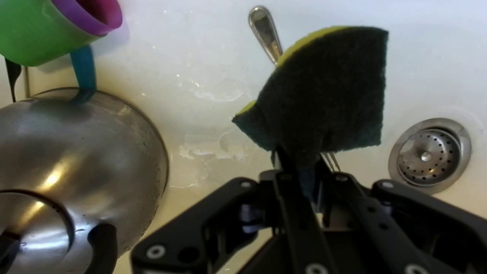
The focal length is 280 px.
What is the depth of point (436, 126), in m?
0.360
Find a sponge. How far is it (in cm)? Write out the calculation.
Pixel: (330, 87)
Edges: (260, 92), (383, 99)
Span in the image = √((383 - 260)² + (99 - 92)²) = 123 px
Physical span ≈ 5.7 cm
Depth = focal length × physical span / span in the image = 280 × 5.7 / 123 = 13.0 cm
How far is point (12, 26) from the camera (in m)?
0.243
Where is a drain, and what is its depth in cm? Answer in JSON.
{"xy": [430, 156], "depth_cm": 37.9}
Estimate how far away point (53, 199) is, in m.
0.220
